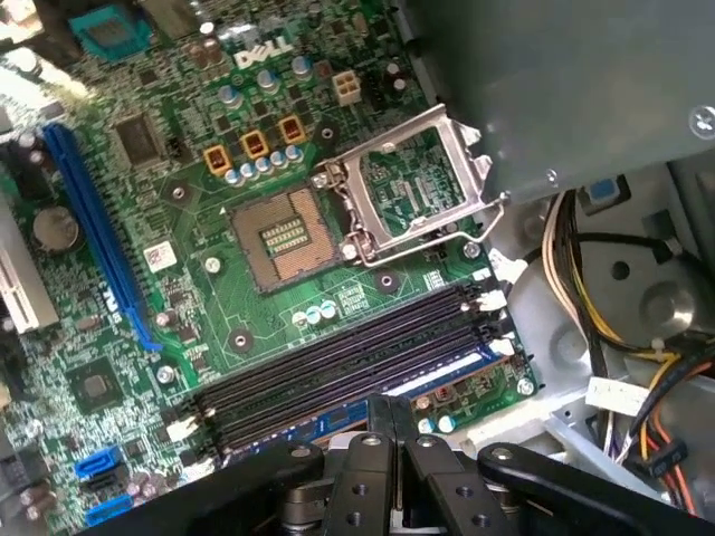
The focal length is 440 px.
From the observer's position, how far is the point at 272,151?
206 millimetres

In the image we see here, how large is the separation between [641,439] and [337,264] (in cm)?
15.5

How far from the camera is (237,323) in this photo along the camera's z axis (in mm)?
210

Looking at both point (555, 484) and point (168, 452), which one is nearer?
point (555, 484)

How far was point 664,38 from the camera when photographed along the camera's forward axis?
0.279ft

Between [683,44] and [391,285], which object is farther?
[391,285]

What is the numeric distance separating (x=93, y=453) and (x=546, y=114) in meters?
0.240

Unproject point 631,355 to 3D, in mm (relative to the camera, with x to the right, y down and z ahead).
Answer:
(132, 40, 211)

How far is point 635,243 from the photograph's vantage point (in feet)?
0.739

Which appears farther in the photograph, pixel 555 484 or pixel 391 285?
pixel 391 285

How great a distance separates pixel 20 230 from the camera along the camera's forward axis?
203 millimetres

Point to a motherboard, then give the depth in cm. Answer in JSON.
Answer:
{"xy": [213, 213], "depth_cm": 20.7}

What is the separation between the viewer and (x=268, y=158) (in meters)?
0.206

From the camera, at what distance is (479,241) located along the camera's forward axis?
0.195 metres

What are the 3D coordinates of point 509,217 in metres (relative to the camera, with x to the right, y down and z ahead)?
(0.076, -0.028, 0.222)

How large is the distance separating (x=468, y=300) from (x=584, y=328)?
6.4 cm

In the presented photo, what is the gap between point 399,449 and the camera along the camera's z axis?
0.119 metres

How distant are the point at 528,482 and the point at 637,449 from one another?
0.139 meters
